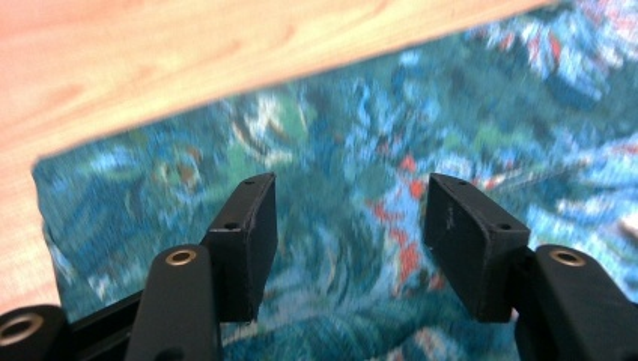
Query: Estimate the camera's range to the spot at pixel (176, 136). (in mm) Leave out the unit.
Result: 155
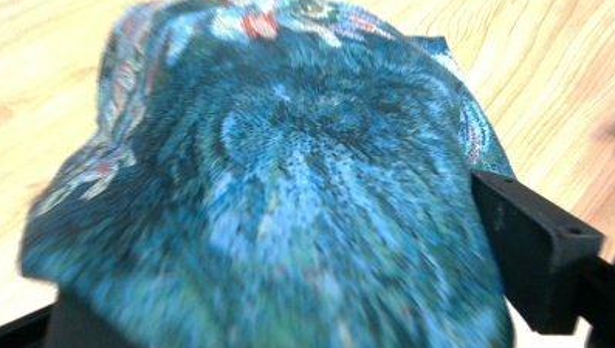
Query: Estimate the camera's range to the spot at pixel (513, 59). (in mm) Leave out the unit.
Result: 225
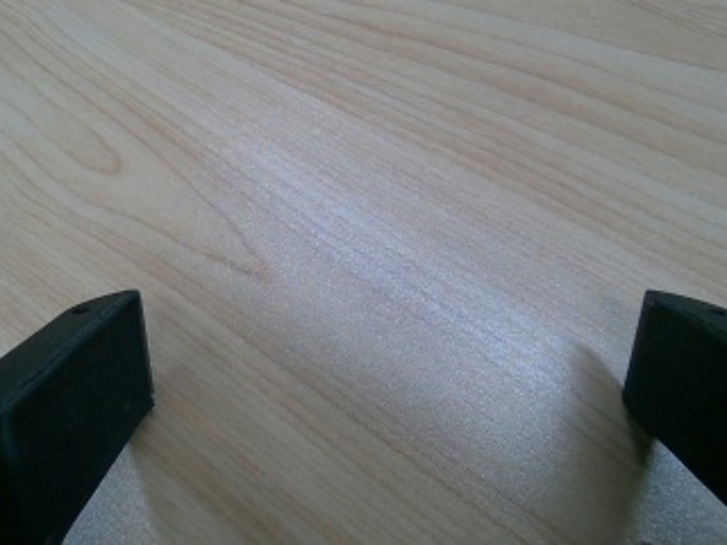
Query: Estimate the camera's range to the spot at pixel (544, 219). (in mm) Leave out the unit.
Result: 116
